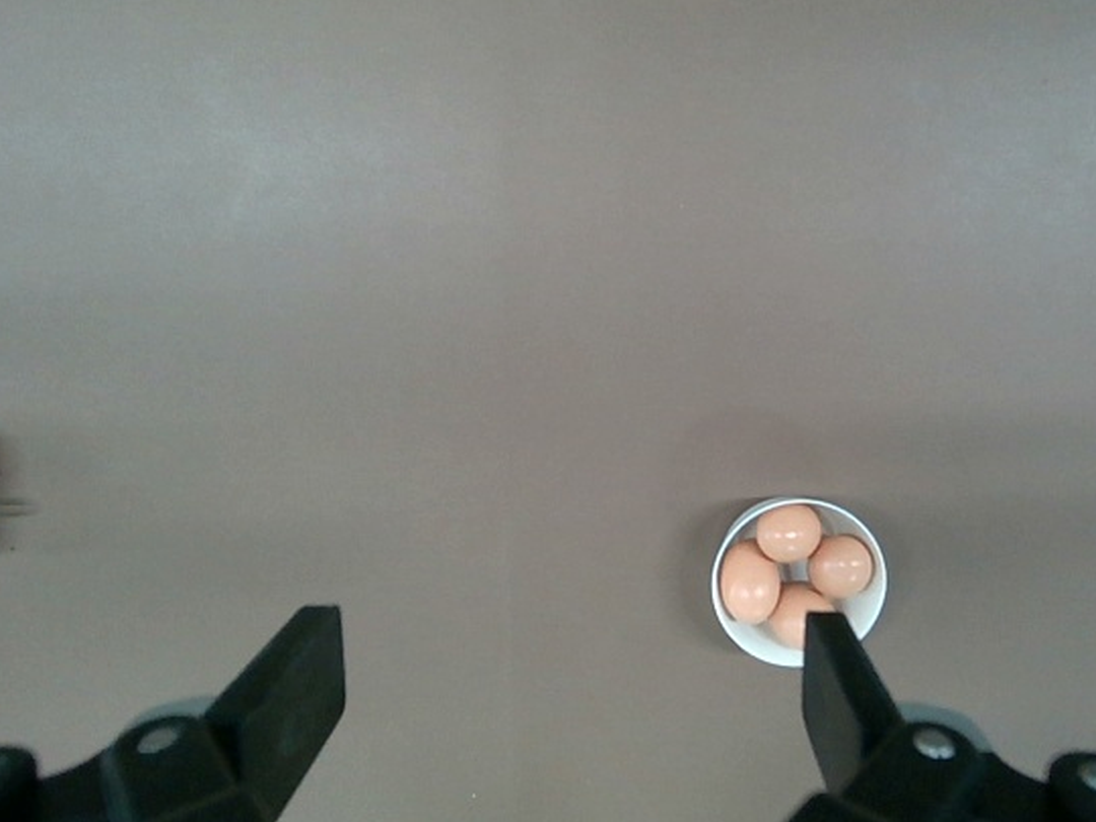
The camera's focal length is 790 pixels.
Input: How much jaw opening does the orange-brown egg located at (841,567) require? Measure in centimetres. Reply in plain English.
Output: 4.3 centimeters wide.
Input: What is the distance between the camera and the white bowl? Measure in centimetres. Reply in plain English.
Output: Depth: 54.9 centimeters.
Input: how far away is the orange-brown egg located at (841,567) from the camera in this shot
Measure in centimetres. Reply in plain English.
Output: Close to 53.0 centimeters.
